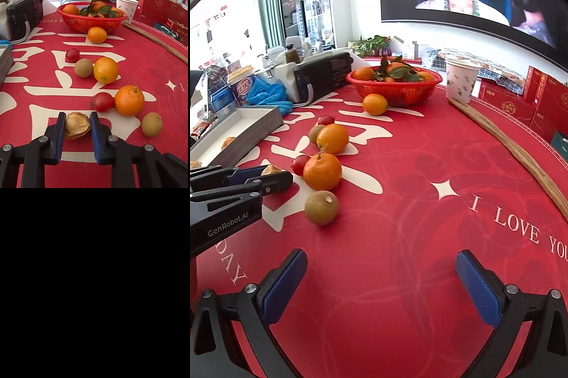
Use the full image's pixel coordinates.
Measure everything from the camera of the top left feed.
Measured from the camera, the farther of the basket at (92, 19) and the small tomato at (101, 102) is the basket.
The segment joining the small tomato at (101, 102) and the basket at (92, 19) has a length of 16 centimetres.
